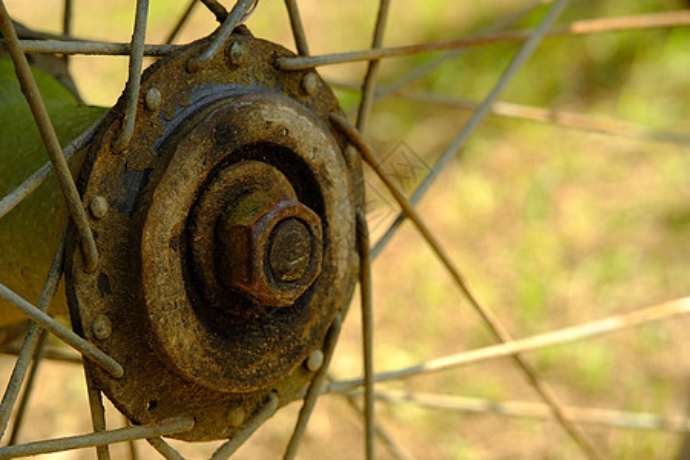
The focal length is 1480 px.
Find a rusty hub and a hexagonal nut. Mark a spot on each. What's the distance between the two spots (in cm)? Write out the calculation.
Rusty hub: at (218, 239), depth: about 32.0 cm
Hexagonal nut: at (269, 249), depth: about 31.6 cm
Gap across the image: about 1.1 cm
Depth gap = 32.0 - 31.6 = 0.4 cm
Distance = sqrt(gap across the image^2 + depth gap^2) = sqrt(1.1^2 + 0.4^2) = 1.2 cm
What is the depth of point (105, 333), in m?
0.307
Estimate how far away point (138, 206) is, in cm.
30.8
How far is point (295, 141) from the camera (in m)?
0.330
